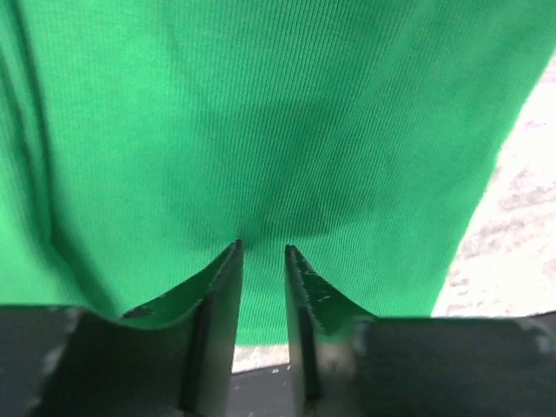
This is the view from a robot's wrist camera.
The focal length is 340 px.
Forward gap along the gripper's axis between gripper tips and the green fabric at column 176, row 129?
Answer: 2.1 centimetres
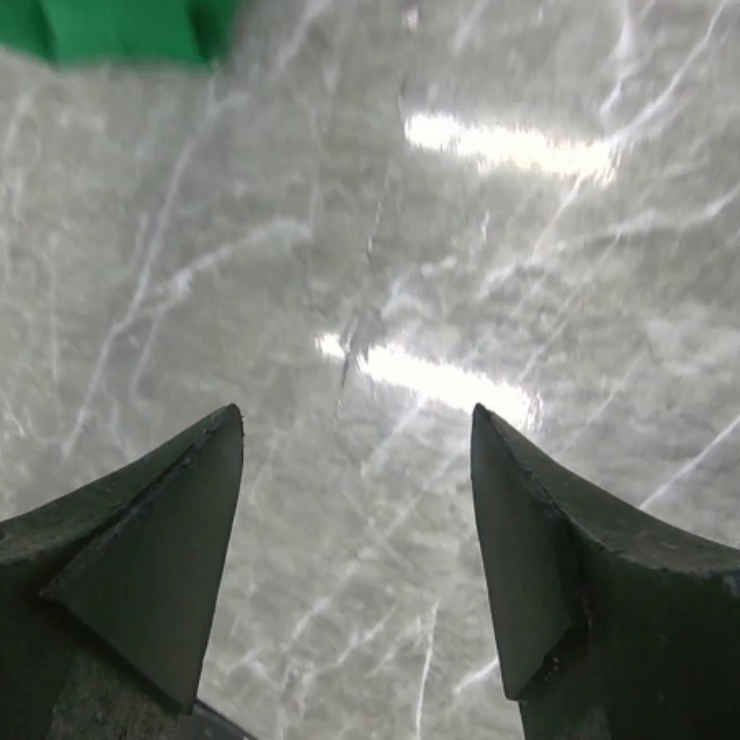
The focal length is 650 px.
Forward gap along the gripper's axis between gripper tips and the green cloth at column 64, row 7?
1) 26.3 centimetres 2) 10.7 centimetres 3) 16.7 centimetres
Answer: 1) 26.3 centimetres
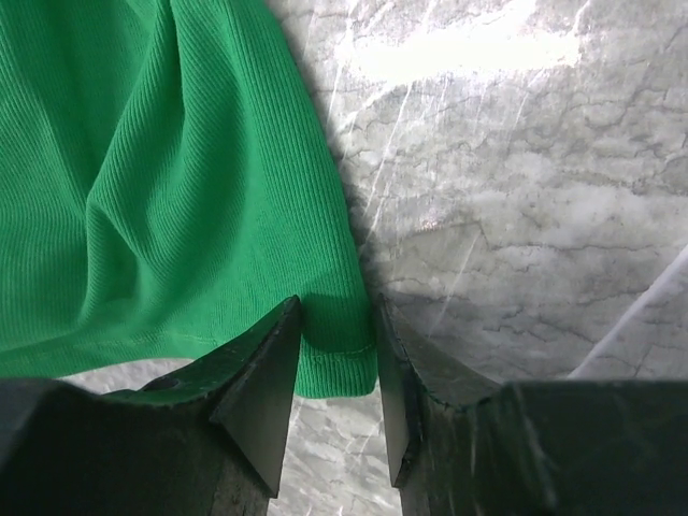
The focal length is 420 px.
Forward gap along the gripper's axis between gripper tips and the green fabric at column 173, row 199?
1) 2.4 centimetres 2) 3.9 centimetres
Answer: 2) 3.9 centimetres
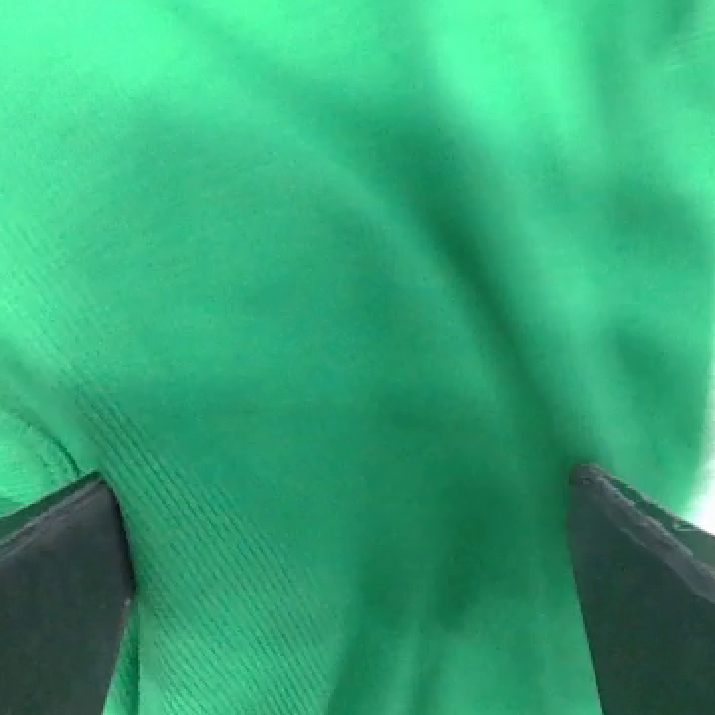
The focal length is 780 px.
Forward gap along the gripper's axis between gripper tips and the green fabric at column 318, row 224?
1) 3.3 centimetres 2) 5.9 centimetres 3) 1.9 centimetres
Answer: 1) 3.3 centimetres
